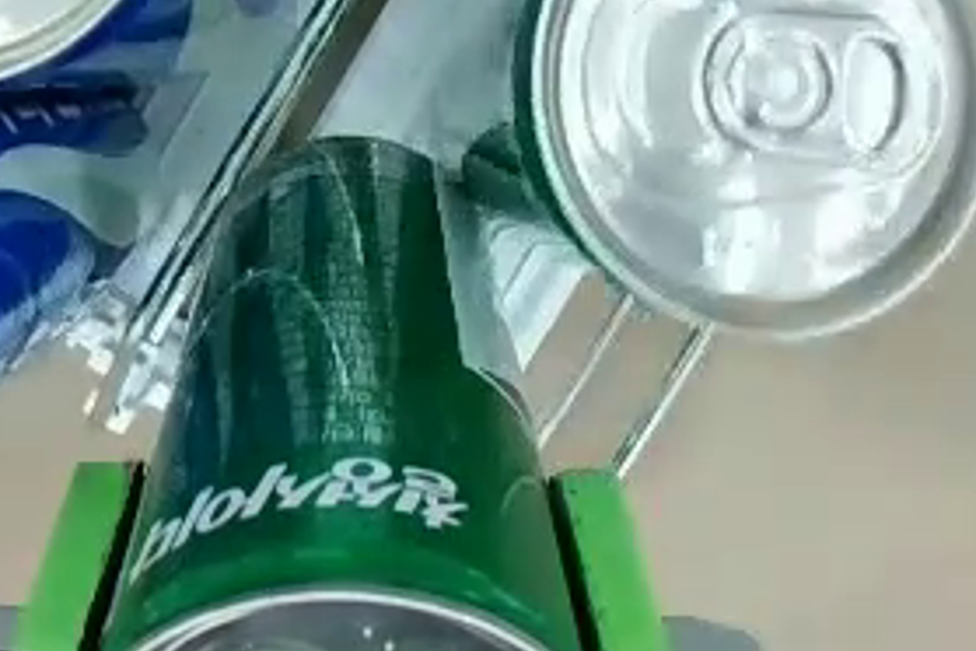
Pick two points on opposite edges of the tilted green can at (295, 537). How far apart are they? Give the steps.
Real size ≈ 4.1 cm
Edges: (131, 537), (554, 537)
Size in the image = 554 - 131 = 423 px
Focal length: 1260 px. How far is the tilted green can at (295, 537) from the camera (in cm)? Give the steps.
Distance from the camera = focal length * real size / size in the image = 1260 * 4.1 / 423 = 12.2 cm
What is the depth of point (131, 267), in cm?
26.7
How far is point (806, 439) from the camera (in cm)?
26.9
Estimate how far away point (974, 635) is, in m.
0.271
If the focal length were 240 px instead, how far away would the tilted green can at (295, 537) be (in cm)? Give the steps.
Distance from the camera = focal length * real size / size in the image = 240 * 4.1 / 423 = 2.3 cm
